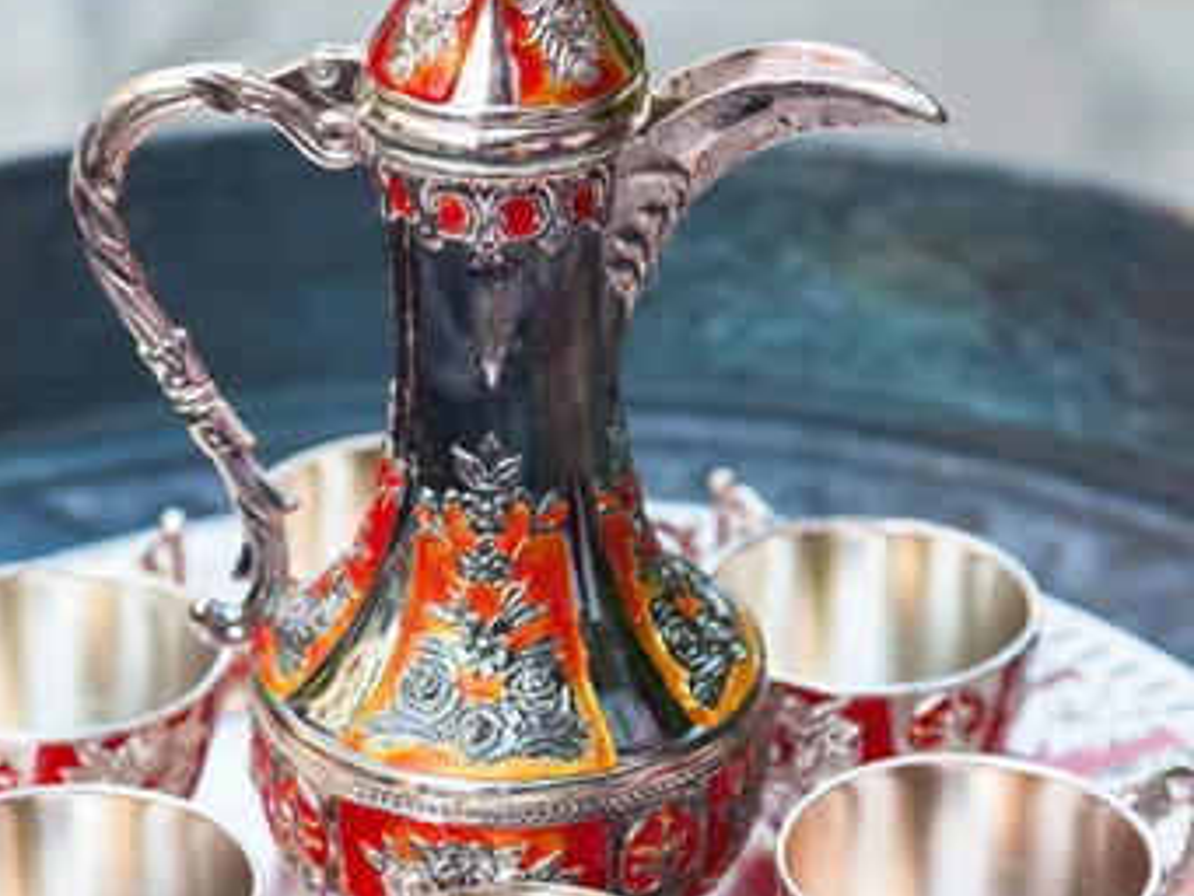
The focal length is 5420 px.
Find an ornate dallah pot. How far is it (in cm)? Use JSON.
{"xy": [502, 393], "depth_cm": 81.4}
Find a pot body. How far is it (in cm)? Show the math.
Location: (505, 596)
Opposite edges: (491, 176), (512, 876)
Apparent span = sqrt((512 - 491)**2 + (876 - 176)**2) = 700 px
Physical span ~ 10.6 cm
Distance from the camera = focal length * physical span / apparent span = 5420 * 10.6 / 700 = 82.1 cm
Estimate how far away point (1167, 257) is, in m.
1.06
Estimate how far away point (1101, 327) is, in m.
1.07
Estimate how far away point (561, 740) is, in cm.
81.4
